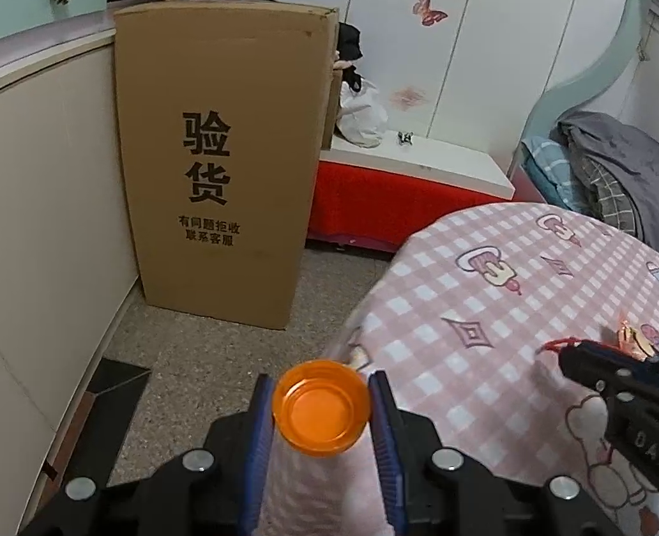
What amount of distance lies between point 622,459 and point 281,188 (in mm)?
771

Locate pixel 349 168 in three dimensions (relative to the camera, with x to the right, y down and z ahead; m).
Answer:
(0.062, -0.304, 1.175)

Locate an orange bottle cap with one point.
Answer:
(320,417)

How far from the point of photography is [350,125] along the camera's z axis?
3.890 feet

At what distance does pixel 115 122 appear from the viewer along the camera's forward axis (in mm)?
751

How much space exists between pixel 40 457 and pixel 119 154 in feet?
2.316

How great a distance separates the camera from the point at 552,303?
0.254 m

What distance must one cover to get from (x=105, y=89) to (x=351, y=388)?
33.23 inches

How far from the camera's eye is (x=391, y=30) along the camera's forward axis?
1.173 meters

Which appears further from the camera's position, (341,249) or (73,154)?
(341,249)

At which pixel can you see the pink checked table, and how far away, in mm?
(495, 320), 230 mm

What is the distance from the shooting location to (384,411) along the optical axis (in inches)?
3.68

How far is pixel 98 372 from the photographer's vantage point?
0.867 meters

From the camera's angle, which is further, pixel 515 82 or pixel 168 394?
pixel 515 82

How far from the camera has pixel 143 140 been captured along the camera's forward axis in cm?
75.2

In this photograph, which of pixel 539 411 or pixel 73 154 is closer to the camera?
pixel 539 411

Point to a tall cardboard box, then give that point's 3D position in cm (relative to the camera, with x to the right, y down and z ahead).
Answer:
[220, 159], at (-22.6, -22.9, 78.0)

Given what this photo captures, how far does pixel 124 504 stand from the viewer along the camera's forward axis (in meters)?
0.060

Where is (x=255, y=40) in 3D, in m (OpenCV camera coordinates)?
(-0.131, -0.413, 0.617)
